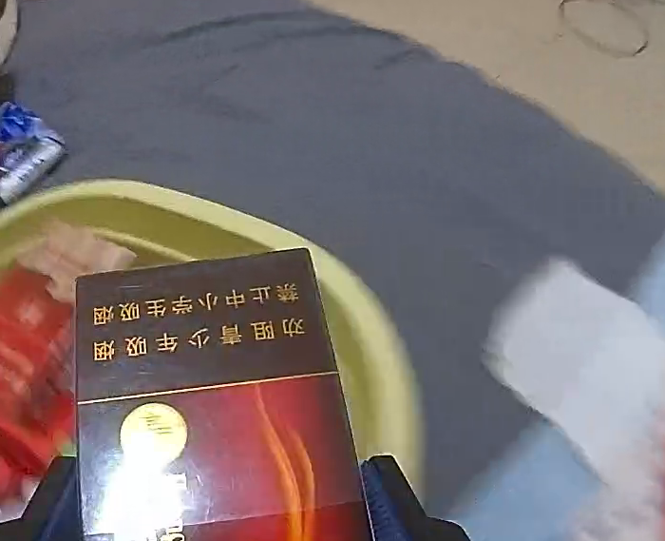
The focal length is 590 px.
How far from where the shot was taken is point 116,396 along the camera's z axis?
0.110 meters

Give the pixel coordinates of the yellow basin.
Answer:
(387,354)

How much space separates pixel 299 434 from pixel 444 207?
0.208m

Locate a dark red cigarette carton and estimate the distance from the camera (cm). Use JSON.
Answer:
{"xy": [216, 458], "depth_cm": 10.6}

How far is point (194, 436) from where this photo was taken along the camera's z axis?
0.108 meters

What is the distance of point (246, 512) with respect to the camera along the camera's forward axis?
3.96 inches

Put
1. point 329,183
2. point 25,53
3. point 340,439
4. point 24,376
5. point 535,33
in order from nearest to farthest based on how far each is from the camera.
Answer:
point 340,439 → point 24,376 → point 329,183 → point 25,53 → point 535,33

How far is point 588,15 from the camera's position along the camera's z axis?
133.8 centimetres

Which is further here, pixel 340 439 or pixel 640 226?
pixel 640 226

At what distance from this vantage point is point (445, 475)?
0.210 metres

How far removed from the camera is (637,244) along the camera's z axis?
0.256 metres

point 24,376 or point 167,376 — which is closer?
point 167,376

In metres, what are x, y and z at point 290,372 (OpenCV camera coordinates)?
(-0.008, 0.021, 0.119)

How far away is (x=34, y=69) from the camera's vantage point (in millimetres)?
440

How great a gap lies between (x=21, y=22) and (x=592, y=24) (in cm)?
131.8

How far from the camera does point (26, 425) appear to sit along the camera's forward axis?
199mm

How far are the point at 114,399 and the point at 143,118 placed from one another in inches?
11.70

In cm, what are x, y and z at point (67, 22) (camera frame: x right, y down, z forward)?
(-23.5, -24.2, 48.6)

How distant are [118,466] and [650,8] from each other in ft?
5.991
